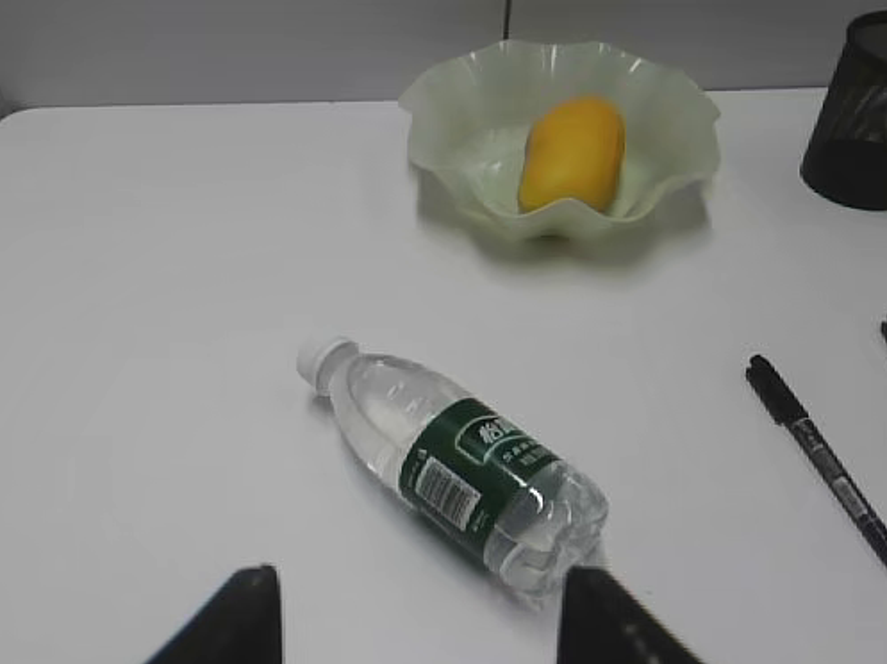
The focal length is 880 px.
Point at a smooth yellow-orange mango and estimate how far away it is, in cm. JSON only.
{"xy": [573, 156], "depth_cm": 55.6}
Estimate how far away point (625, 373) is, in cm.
48.9
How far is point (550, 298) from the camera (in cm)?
53.4
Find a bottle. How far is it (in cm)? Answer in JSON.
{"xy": [455, 459], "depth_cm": 38.4}
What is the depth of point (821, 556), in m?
0.41
